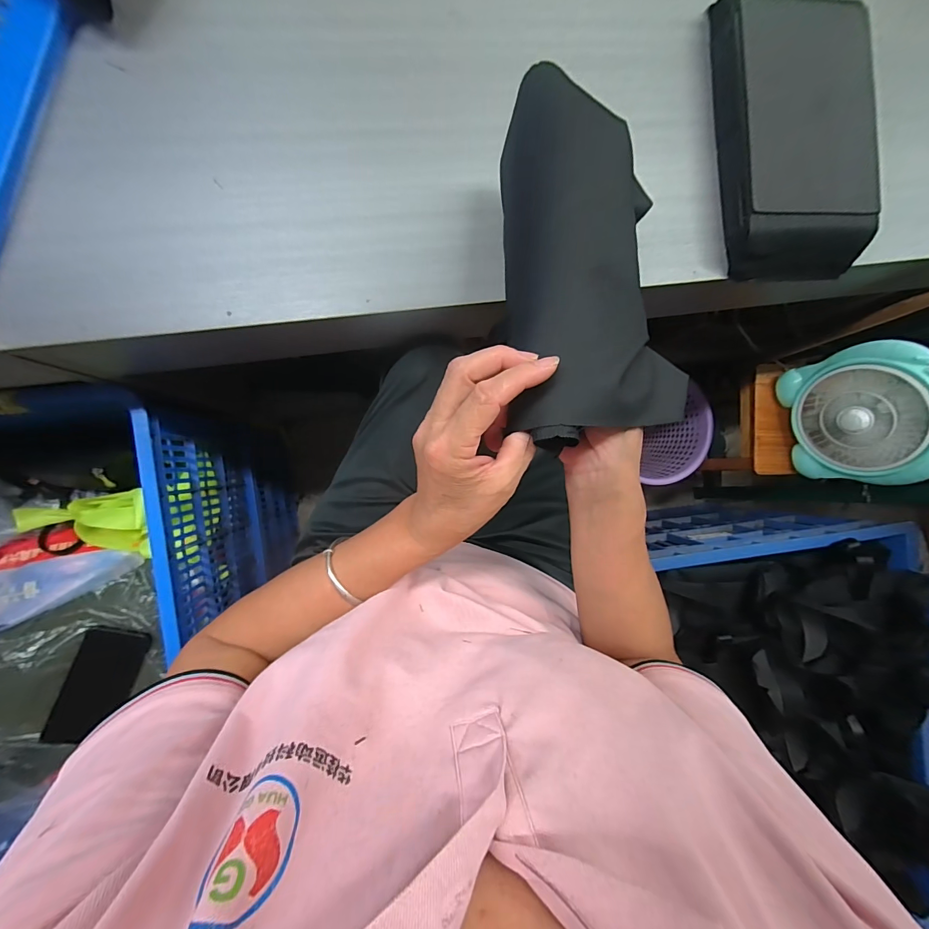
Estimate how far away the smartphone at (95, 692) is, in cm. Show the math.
Edges: (123, 629), (72, 743)
Actual size parallel to the image plane ≈ 18.6 cm
Size in the image = √((123 − 72)² + (743 − 629)²) = 125 px
Focal length ≈ 390 px
Depth = focal length × actual size / size in the image = 390 × 18.6 / 125 = 58.0 cm
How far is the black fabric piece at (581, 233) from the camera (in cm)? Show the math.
Edges: (544, 62), (557, 450)
Actual size parallel to the image plane ≈ 28.7 cm
Size in the image = √((557 − 544)² + (450 − 62)²) = 388 px
Depth = focal length × actual size / size in the image = 390 × 28.7 / 388 = 28.8 cm
